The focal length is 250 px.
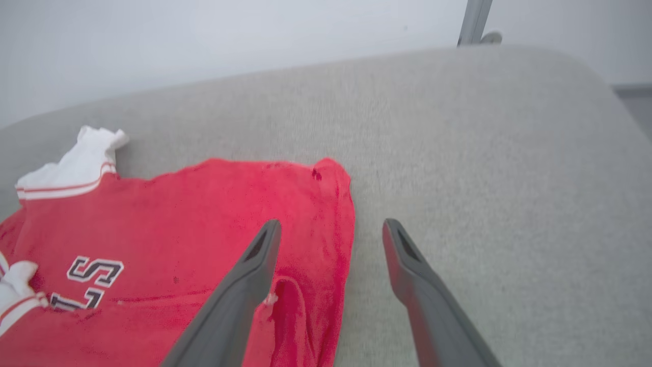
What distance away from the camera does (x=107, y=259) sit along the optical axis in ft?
0.80

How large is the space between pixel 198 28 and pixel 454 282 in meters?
0.59

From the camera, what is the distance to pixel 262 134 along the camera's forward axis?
29.1 cm

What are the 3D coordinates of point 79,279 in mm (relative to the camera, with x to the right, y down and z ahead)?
(-243, 76, 238)

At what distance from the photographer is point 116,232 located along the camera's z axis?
0.26m

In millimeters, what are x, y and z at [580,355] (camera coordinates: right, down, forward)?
(172, 103, 159)

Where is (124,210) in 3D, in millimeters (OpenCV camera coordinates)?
(-217, 8, 265)

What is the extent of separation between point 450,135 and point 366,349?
0.697 feet

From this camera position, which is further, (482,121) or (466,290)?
(482,121)

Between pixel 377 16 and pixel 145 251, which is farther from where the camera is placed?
pixel 377 16

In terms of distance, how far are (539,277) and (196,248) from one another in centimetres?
28.2

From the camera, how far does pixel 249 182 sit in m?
0.25

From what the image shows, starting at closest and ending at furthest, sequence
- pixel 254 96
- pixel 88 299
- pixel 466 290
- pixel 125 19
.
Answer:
pixel 466 290
pixel 88 299
pixel 254 96
pixel 125 19

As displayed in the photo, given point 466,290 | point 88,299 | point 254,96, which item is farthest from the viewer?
point 254,96

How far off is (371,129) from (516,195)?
0.486 ft

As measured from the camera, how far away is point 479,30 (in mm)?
511

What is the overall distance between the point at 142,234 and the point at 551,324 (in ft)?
1.16

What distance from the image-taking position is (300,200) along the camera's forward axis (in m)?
0.22

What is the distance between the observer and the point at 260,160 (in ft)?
0.89

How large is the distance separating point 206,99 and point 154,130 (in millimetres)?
82

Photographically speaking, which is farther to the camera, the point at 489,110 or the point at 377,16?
the point at 377,16

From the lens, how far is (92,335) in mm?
201

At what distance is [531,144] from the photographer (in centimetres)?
24.0
